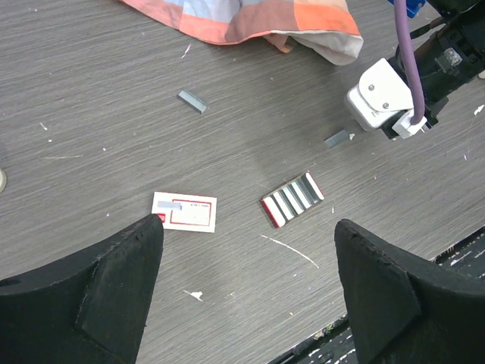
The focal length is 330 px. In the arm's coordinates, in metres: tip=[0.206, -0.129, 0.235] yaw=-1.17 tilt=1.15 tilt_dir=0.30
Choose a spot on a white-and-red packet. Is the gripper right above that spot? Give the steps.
White-and-red packet: pixel (185, 211)
Where the gripper would land: (203, 253)
Offset right in the image: about -0.022 m
Offset up in the image: about 0.044 m
Image right, in the arm's axes = (cos(yaw), sin(yaw)) = (cos(-1.17), sin(-1.17)) = (0.390, -0.921)
Image up, in the arm's axes = (-sin(yaw), cos(yaw)) = (0.921, 0.390)
Move = offset right * image right + offset up * image up = -0.022 * (0.390, -0.921) + 0.044 * (0.921, 0.390) = (0.032, 0.037) m
Goal = tip + move = (0.206, -0.129) + (0.032, 0.037) = (0.238, -0.092) m
Distance to move = sqrt(0.032^2 + 0.037^2) = 0.049 m
Lined up (within 0.02 m)? 0.049 >= 0.02, so no
